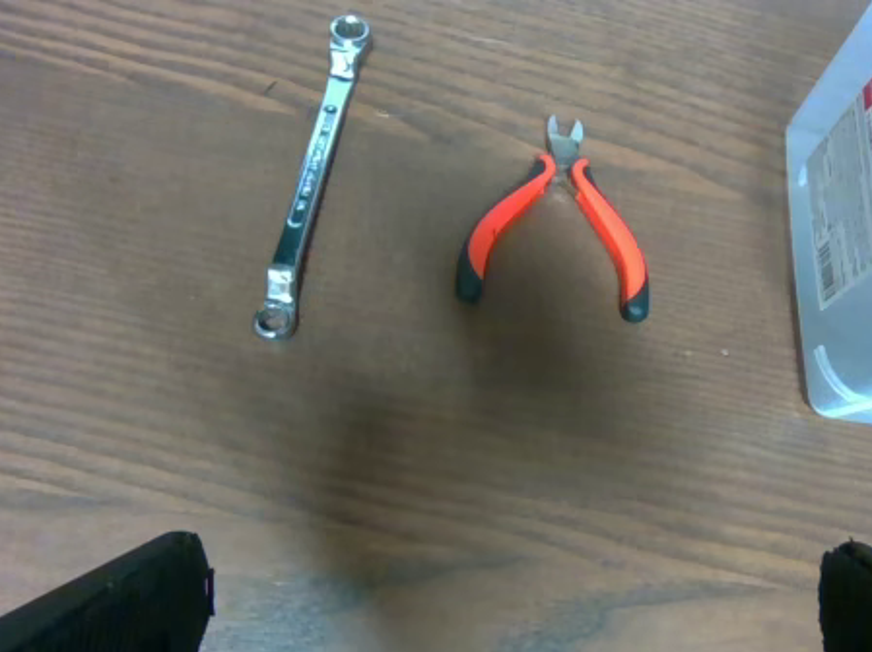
Input: When shrinking the frame from the left edge only, which survives the crop longest, the white label @ (851,171) or the pliers @ (558,162)?
Output: the white label
Input: After a left-right flip of the image, is the white label @ (851,171) to the right or left of the wrench @ (272,328)?
Output: left
Input: If the gripper ignored the item closer to the image's top edge, which of the wrench @ (272,328) or the pliers @ (558,162) would it pick?
Output: the wrench
Input: To correct an aim that landed on the pliers @ (558,162) when the wrench @ (272,328) was the target, which way in the image should it move, right or left?
Output: left
